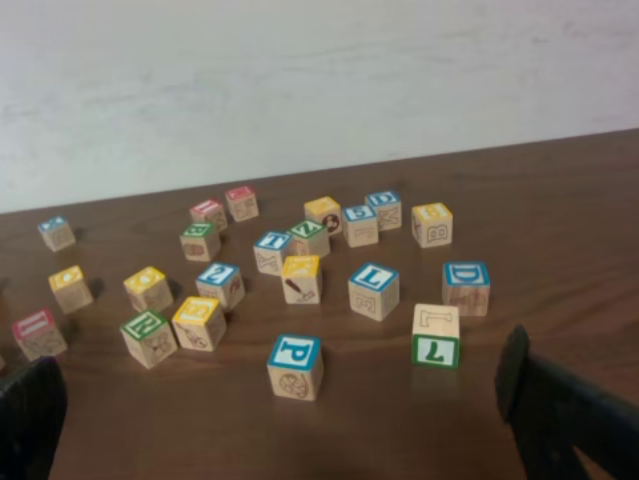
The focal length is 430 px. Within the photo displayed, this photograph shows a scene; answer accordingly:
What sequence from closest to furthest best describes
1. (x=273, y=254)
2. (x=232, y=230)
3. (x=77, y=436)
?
(x=77, y=436), (x=273, y=254), (x=232, y=230)

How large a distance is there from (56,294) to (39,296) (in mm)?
66

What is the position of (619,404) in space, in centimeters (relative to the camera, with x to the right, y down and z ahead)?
(4.7, 2.6, 7.2)

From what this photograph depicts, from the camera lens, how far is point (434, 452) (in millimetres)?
256

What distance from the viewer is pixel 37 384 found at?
3.05 inches

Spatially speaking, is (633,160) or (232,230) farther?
(633,160)

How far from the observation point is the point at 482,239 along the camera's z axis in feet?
1.429

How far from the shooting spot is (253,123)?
58.1 cm

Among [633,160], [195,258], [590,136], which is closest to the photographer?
[195,258]

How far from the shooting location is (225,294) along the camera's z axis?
0.366 metres

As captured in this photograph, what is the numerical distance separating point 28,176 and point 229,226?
0.343 meters

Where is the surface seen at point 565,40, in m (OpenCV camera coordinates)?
(0.299, -0.245, 0.556)

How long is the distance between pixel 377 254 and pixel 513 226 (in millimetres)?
140

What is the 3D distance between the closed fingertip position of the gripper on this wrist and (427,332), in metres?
0.218

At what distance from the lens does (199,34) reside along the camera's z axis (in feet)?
1.706

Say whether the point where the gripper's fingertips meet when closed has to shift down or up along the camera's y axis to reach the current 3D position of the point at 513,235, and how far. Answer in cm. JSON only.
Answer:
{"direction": "up", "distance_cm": 3.9}

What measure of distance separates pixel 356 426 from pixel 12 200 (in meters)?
0.625

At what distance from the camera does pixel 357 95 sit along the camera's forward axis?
572 millimetres

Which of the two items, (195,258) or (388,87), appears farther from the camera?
(388,87)

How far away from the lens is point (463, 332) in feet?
1.092

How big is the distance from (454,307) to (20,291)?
0.436m

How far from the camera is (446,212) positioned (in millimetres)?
423

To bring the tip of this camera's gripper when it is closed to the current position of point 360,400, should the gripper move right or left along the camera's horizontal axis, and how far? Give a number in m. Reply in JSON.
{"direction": "right", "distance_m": 0.036}

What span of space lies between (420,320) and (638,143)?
462mm

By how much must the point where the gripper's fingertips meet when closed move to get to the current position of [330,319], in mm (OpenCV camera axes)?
(18, 31, 263)

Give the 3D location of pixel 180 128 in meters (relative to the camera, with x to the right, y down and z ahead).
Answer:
(-0.192, -0.153, 0.578)
